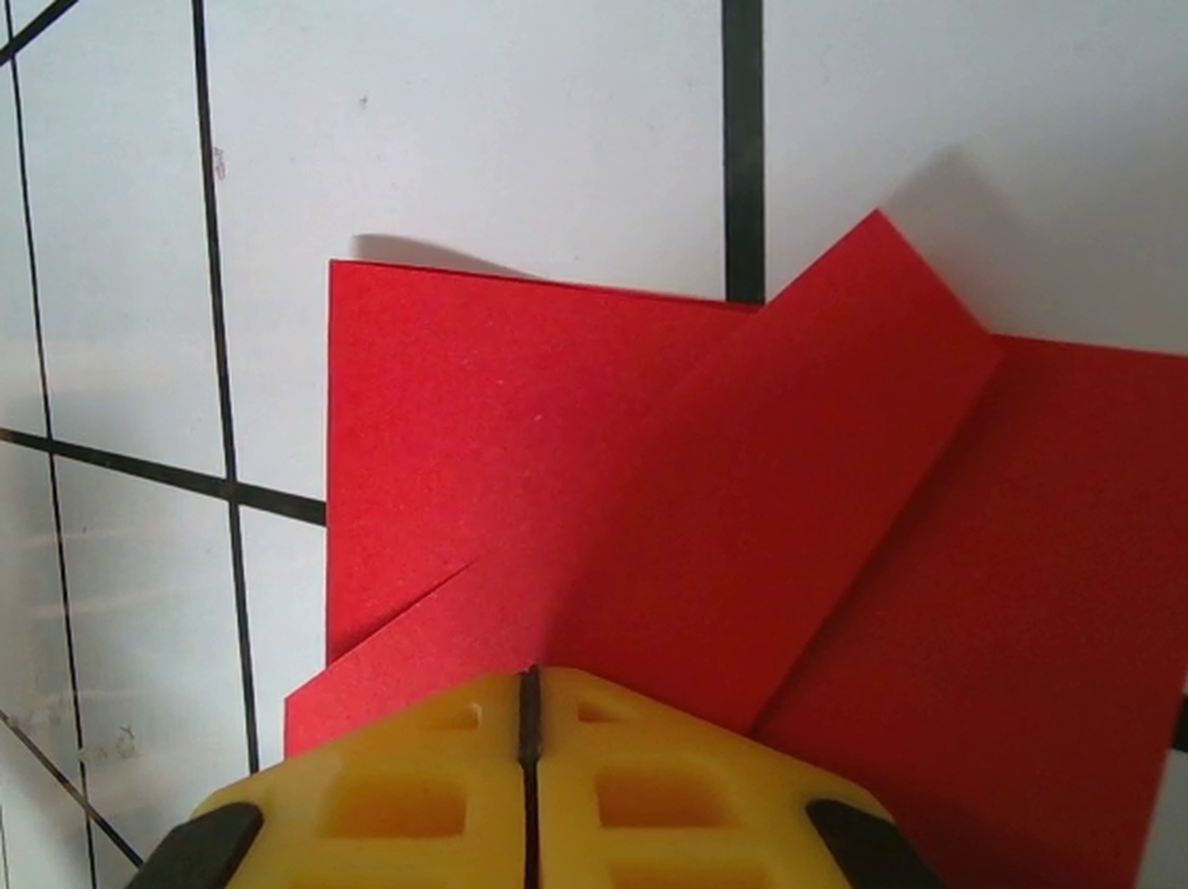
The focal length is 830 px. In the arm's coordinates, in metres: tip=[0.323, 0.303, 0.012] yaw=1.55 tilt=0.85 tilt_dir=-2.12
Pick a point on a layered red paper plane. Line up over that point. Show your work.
Layered red paper plane: at (867, 528)
Spot straight below the gripper: (556, 705)
Error right in the image ≈ 0.036 m
Error up in the image ≈ 0.027 m
Image right, in the arm's axes = (cos(yaw), sin(yaw)) = (cos(1.55), sin(1.55)) = (0.021, 1.000)
Image up, in the arm's axes = (-sin(yaw), cos(yaw)) = (-1.000, 0.021)
Move = error right * image right + error up * image up = 0.036 * (0.021, 1.000) + 0.027 * (-1.000, 0.021) = (-0.026, 0.037) m
Goal = tip + move = (0.323, 0.303) + (-0.026, 0.037) = (0.297, 0.340) m
Distance to move = sqrt((-0.026)^2 + 0.037^2) = 0.045 m
Lined up already (within 0.02 m)? 0.045 >= 0.02, so no
